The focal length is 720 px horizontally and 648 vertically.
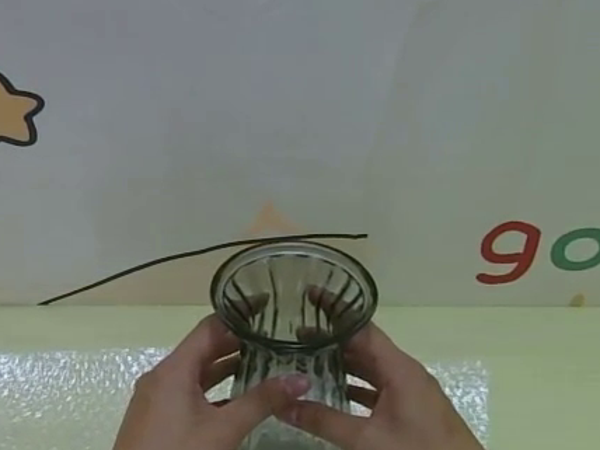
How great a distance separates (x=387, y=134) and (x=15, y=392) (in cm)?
42.2

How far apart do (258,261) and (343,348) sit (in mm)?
81

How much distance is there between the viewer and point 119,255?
713mm

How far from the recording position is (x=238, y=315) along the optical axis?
0.440 metres

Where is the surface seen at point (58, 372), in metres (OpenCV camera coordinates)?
(-0.226, 0.154, 0.644)

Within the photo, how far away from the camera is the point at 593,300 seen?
776mm

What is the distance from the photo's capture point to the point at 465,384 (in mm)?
654

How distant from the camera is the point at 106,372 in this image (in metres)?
0.656

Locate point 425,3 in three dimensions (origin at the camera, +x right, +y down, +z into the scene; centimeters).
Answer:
(9.4, -19.0, 58.4)

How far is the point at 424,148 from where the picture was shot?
2.171ft

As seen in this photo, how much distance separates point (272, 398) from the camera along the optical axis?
428mm

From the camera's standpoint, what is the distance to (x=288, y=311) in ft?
1.572

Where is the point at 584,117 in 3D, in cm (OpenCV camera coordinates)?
(23.7, -10.0, 65.5)

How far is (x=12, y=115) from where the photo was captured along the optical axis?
0.603 m
